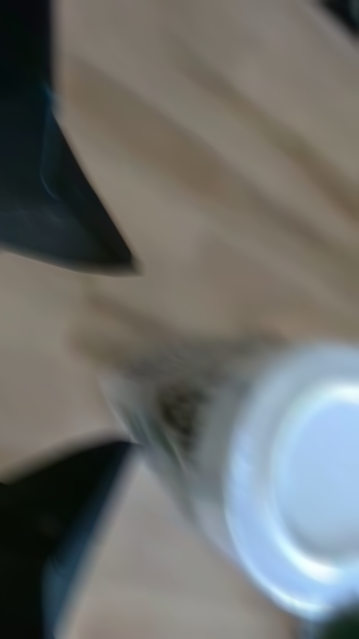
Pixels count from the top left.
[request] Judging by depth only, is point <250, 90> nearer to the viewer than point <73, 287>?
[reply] no
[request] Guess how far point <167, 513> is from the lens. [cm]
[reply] 15.1 cm
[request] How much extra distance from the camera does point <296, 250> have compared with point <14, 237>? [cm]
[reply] 11.5 cm
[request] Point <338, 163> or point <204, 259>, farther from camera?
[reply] point <338, 163>
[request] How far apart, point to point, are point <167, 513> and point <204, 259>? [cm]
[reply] 12.5 cm
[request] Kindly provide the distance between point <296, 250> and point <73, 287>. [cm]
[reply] 13.0 cm
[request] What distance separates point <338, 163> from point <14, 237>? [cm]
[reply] 21.6 cm
